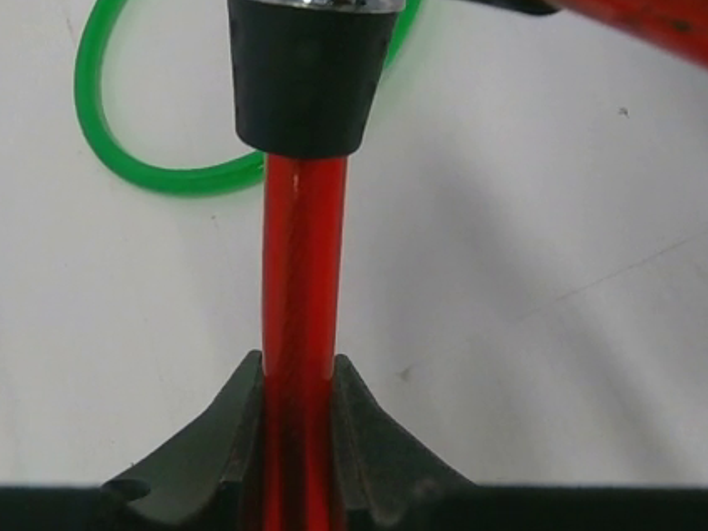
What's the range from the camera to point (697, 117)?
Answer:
about 244 millimetres
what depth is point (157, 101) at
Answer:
about 331 millimetres
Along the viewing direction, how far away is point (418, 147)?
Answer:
about 275 millimetres
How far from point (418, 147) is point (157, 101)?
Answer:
about 144 millimetres
